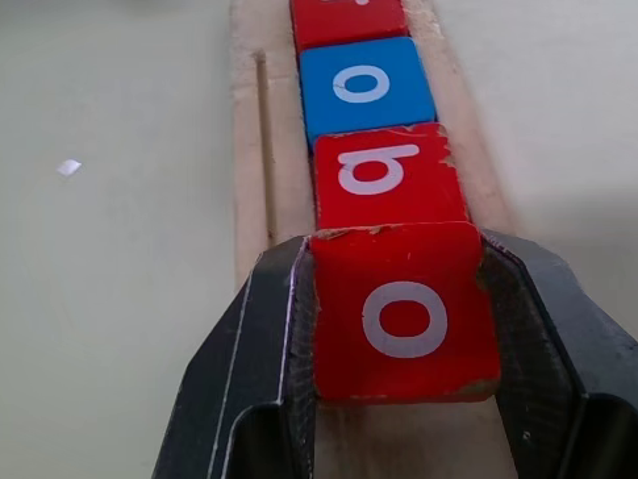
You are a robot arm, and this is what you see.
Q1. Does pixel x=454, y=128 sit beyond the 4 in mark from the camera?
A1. Yes

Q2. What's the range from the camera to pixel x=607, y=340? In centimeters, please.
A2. Pixel x=607, y=340 sits about 6.3 cm away.

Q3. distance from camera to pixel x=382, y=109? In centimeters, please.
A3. The depth is 12.6 cm.

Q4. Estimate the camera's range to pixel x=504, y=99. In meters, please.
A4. It's roughly 0.139 m from the lens.

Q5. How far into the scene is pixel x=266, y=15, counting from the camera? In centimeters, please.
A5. Roughly 16.0 cm from the viewpoint.

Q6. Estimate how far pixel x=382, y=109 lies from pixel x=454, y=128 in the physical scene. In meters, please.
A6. roughly 0.020 m

